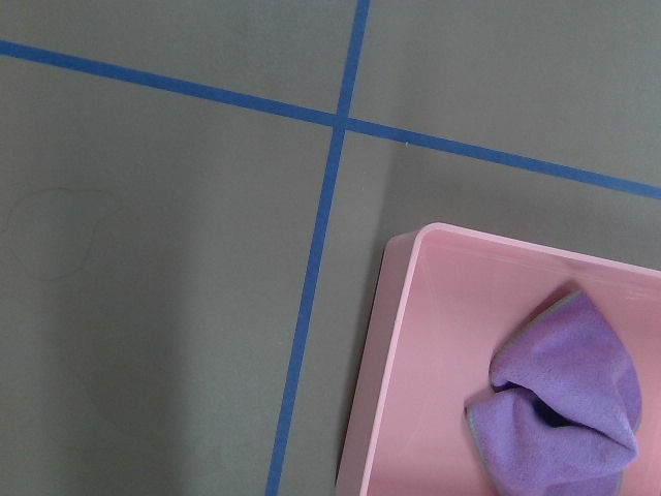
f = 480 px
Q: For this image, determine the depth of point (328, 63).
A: approximately 37.7 centimeters
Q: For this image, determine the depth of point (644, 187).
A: approximately 42.8 centimeters
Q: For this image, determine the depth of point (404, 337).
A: approximately 39.5 centimeters
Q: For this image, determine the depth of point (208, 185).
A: approximately 36.8 centimeters
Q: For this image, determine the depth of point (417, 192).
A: approximately 39.5 centimeters
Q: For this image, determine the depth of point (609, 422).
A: approximately 38.8 centimeters
